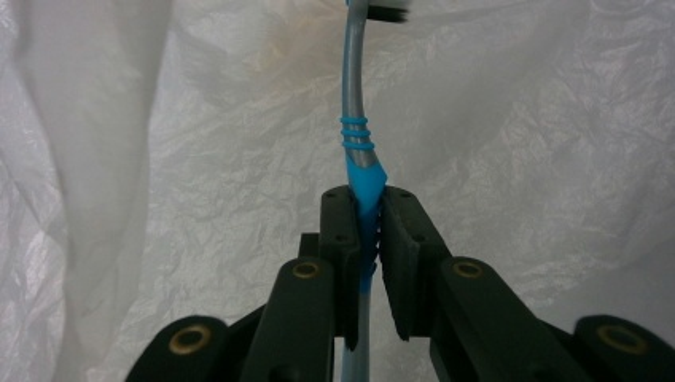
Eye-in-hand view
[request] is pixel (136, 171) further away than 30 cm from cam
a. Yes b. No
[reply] b. No
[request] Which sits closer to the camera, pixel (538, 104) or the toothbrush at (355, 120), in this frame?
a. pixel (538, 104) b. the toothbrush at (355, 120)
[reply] b. the toothbrush at (355, 120)
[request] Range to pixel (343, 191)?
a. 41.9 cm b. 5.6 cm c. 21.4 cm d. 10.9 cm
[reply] d. 10.9 cm
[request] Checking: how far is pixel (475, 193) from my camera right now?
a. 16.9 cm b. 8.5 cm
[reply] a. 16.9 cm
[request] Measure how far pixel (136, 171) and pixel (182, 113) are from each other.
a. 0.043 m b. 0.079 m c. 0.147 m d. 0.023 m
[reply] a. 0.043 m
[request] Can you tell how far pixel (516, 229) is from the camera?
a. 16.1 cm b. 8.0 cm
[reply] a. 16.1 cm
